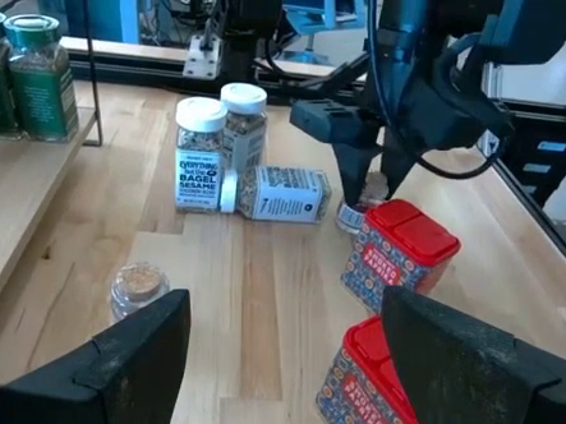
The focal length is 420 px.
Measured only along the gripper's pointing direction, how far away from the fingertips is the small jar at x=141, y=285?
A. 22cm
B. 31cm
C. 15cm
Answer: C.
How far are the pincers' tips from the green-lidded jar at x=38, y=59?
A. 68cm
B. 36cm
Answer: B.
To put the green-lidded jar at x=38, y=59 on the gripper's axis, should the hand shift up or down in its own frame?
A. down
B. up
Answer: B.
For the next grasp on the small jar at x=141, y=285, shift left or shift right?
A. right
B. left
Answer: B.
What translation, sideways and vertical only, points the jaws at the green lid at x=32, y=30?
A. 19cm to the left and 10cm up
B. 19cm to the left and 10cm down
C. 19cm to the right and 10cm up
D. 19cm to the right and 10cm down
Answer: A.
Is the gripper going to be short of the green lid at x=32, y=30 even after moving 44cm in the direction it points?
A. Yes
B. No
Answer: B.
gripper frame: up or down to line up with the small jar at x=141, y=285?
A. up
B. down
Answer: B.
